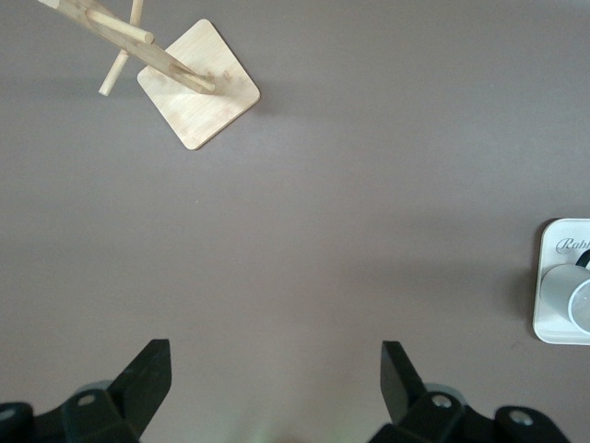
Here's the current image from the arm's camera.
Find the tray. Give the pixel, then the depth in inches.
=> (x=549, y=317), 24.1 in
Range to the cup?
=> Around 22.1 in
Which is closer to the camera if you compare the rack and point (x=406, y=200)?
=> The rack
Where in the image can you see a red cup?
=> I don't see the red cup anywhere in the frame.
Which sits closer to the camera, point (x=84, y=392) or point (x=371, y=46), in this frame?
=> Point (x=84, y=392)
